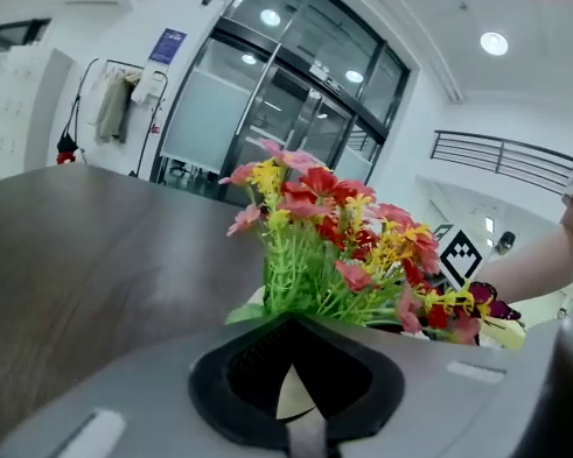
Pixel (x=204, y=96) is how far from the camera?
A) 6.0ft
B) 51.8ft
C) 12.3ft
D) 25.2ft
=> A) 6.0ft
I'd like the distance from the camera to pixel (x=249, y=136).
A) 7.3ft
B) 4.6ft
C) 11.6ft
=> A) 7.3ft
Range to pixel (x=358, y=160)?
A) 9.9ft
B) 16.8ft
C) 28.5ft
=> A) 9.9ft
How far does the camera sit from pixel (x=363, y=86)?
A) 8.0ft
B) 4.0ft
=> A) 8.0ft
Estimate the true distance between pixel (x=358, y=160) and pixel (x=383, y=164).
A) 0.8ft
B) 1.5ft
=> B) 1.5ft
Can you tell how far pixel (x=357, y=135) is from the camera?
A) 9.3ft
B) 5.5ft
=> A) 9.3ft
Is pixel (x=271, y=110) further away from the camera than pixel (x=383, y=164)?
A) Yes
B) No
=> B) No
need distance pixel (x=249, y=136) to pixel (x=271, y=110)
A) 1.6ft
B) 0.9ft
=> A) 1.6ft
